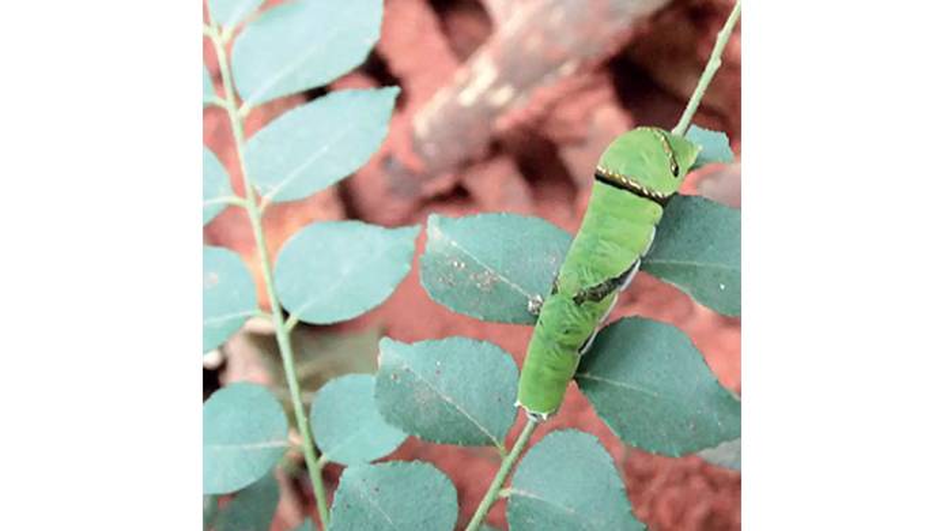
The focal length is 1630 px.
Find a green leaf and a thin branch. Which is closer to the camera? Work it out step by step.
Green leaf: at (657, 390), depth ~ 21.2 cm
Thin branch: at (270, 285), depth ~ 24.3 cm
Comparison: 21.2 < 24.3
Closer: green leaf
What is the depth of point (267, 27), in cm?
24.5
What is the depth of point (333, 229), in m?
0.24
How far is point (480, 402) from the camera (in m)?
0.22
